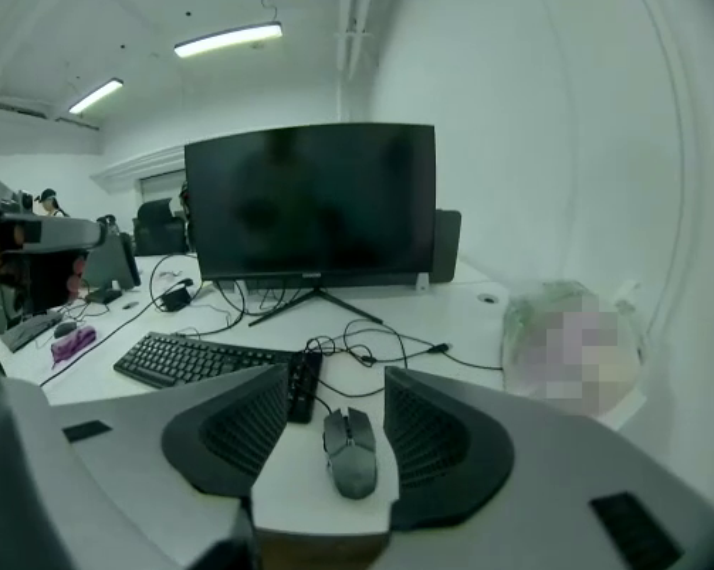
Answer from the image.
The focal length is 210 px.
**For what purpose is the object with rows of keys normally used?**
Typing text into a computer.

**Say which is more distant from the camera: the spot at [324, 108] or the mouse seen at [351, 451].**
the spot at [324, 108]

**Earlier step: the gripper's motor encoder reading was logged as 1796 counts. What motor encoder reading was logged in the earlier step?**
The logged motor encoder reading was 1796 counts.

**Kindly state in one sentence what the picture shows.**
The picture shows a gripper positioned over a white office desk that holds computer equipment and tangled cables.

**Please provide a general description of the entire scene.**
The image shows a white desk in a white-walled room, with a black monitor, a black keyboard, a dark mouse and several loose cables on it. Two gripper jaws extend into the foreground, and a plastic bag with partly pixelated contents is on the right. Further workstation equipment and a person wearing a cap appear in the background on the left.

